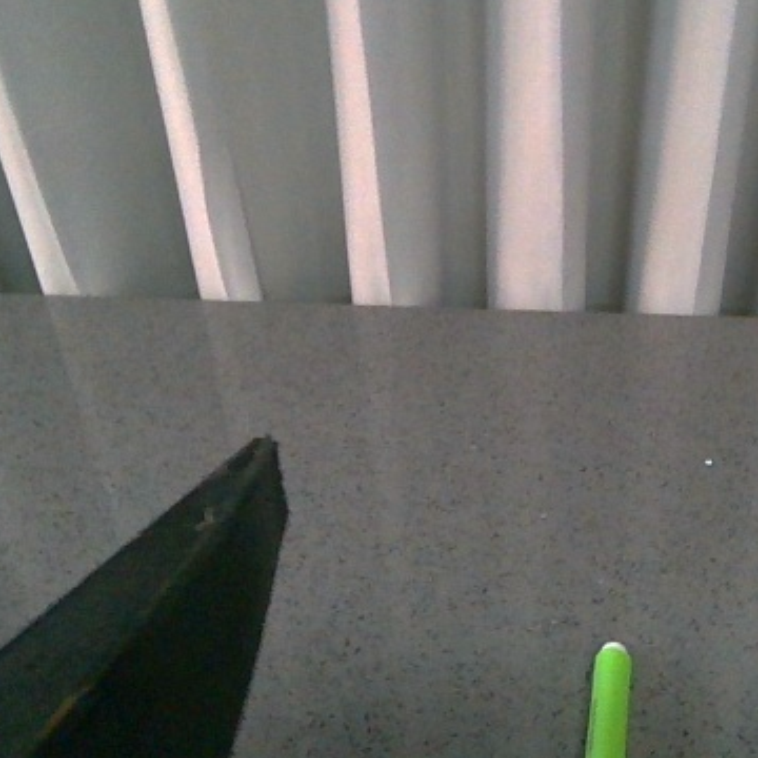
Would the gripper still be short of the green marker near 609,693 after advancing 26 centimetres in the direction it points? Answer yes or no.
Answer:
No
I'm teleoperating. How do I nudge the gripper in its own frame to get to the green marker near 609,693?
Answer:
4.3 centimetres to the right, 26.7 centimetres down, 14.7 centimetres forward
